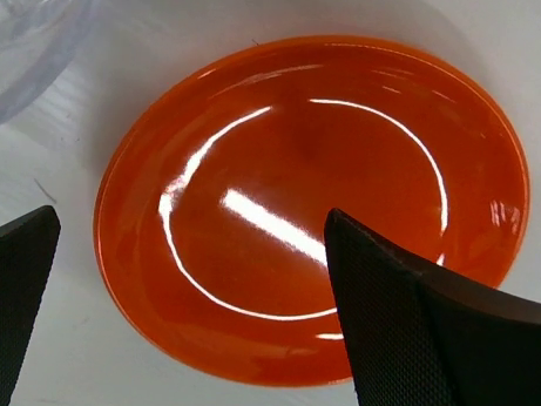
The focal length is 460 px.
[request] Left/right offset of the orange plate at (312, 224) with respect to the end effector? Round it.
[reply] Around 0.05 metres right.
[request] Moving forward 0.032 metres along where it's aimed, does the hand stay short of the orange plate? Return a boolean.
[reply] False
